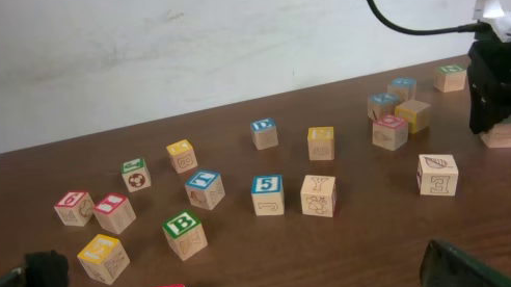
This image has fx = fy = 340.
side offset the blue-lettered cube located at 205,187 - 3 cm left
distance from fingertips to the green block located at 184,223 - 24 cm
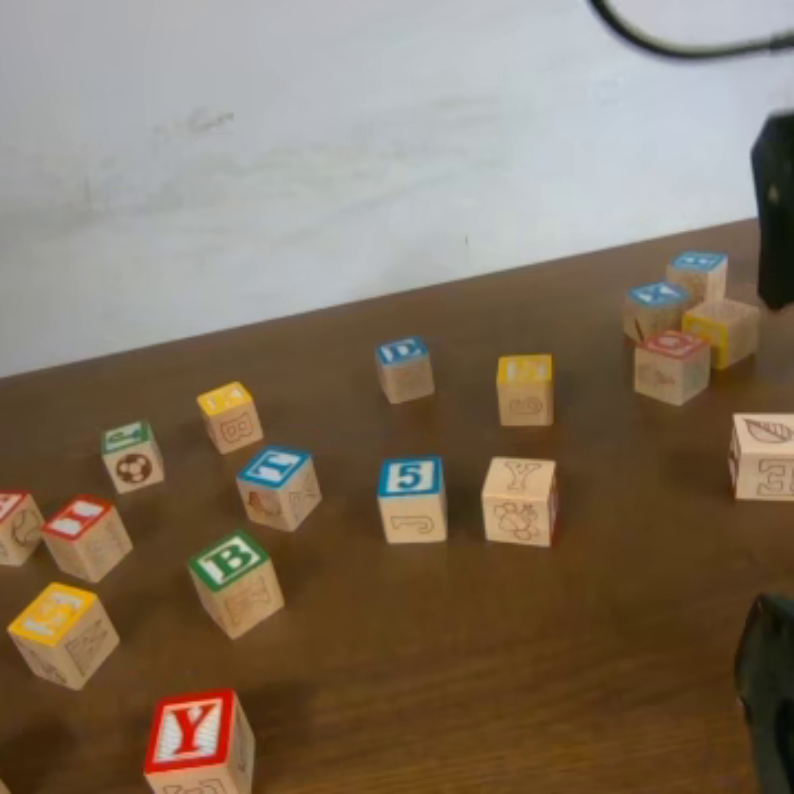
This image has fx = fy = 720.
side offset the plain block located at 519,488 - 8 cm right
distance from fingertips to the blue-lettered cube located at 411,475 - 26 cm
